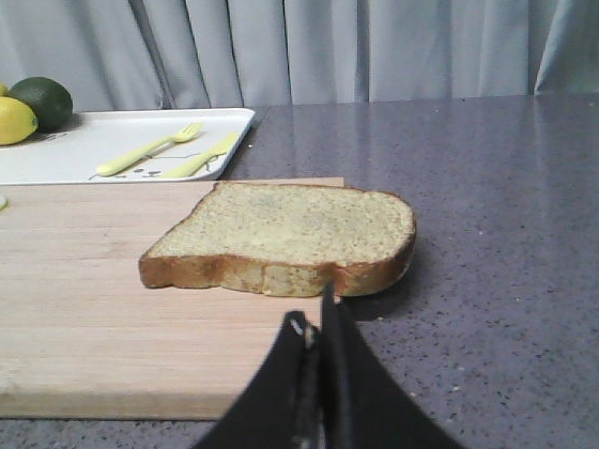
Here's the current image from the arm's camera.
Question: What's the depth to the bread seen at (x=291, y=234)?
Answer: 0.300 m

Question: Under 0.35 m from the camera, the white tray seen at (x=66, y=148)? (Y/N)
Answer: N

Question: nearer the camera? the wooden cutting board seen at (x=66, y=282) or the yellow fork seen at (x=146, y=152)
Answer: the wooden cutting board

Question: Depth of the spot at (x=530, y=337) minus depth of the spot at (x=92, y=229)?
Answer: -0.105 m

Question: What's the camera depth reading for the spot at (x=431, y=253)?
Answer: 0.338 m

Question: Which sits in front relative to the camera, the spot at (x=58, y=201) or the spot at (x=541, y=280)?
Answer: the spot at (x=541, y=280)

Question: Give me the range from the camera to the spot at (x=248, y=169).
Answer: 0.511 m

